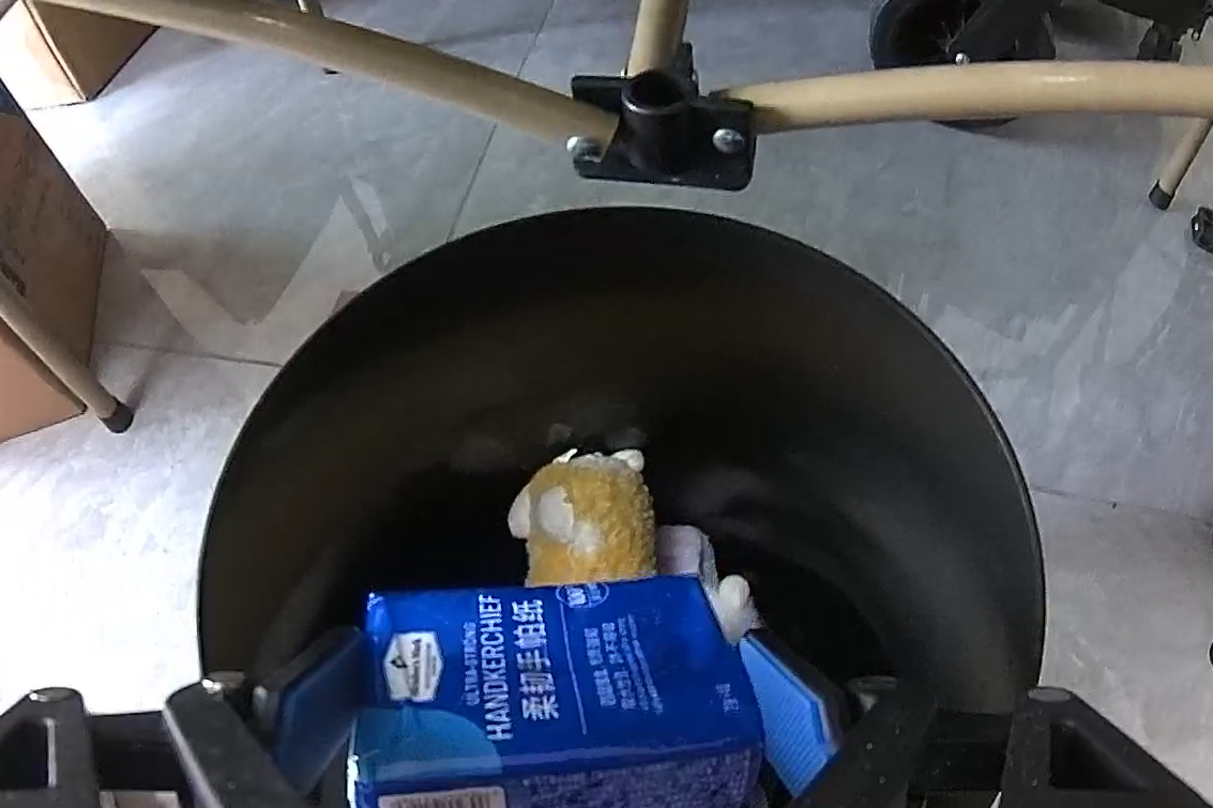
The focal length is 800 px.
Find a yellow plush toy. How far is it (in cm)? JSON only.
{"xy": [590, 519], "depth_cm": 32.9}
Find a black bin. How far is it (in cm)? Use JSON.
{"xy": [959, 433], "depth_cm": 20.5}
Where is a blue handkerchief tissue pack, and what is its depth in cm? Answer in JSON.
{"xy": [563, 712], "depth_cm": 12.0}
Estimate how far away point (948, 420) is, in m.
0.208
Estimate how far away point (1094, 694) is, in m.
0.398
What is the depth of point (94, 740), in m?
0.079
